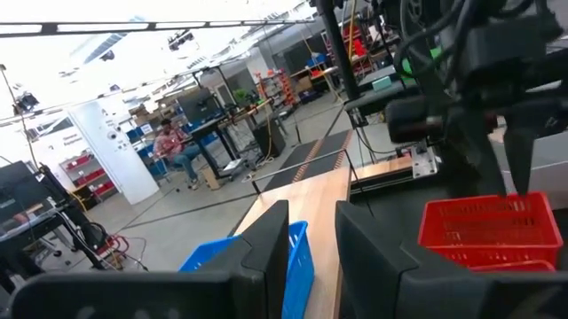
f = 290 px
How far into the scene is the blue basket at <300, 264>, counting from the camera? In millimeters, please. Reply in plain English.
=> It's roughly 273 millimeters from the lens.
